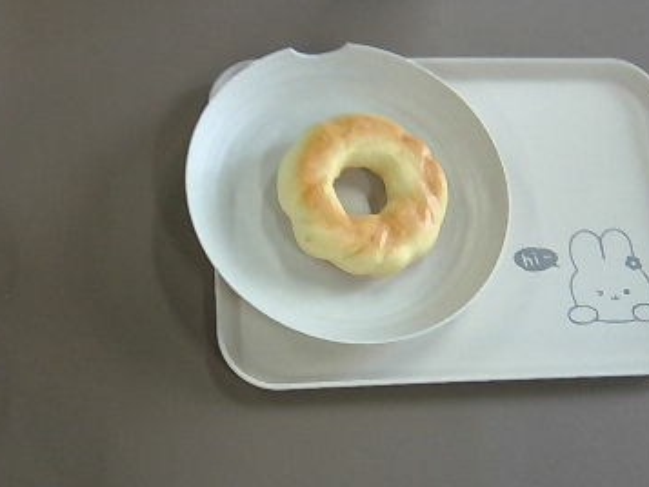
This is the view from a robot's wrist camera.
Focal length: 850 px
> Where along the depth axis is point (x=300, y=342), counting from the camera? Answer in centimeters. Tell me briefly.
The range from the camera to point (x=300, y=342) is 49.8 cm.
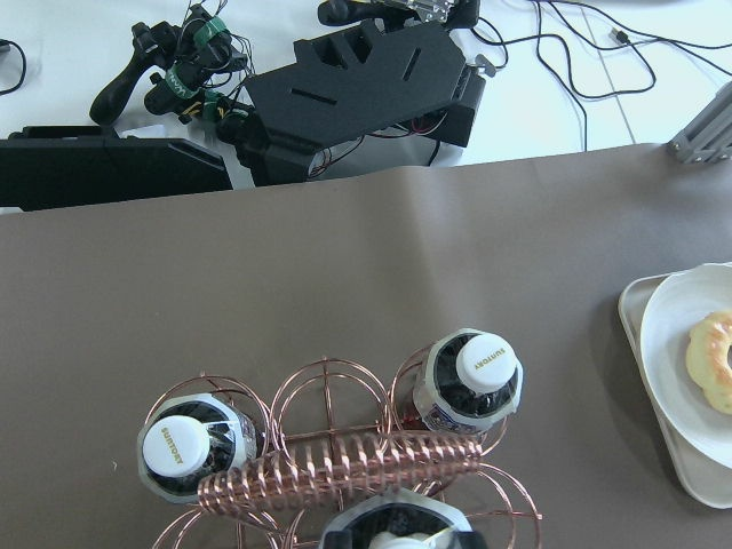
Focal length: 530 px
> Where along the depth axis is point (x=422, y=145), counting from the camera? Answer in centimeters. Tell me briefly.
The range from the camera to point (x=422, y=145) is 70.9 cm.
